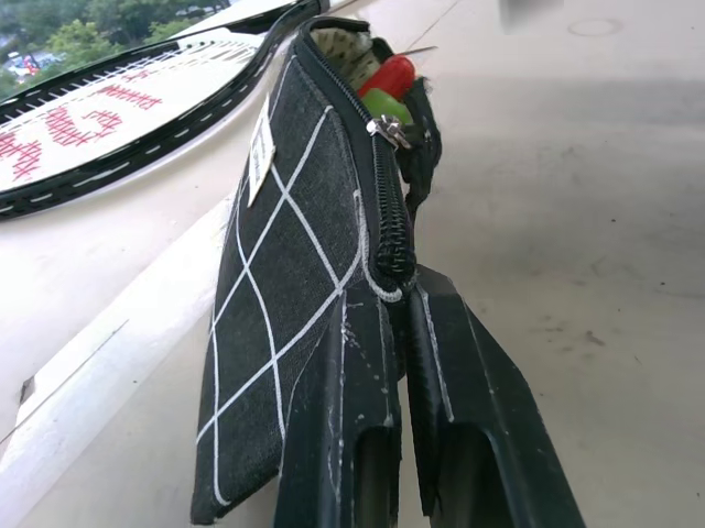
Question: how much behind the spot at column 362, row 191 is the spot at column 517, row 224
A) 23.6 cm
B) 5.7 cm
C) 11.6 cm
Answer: C

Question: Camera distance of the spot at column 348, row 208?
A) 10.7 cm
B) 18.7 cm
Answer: A

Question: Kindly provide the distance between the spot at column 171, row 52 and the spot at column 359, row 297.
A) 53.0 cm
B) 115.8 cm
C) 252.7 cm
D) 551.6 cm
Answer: A

